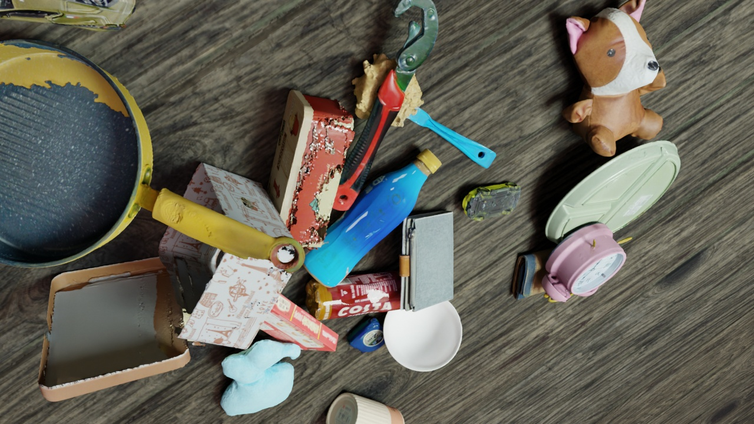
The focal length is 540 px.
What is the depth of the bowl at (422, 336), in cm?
83.6
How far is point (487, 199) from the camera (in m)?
0.776
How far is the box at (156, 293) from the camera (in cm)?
57.6
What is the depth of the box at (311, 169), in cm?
62.4
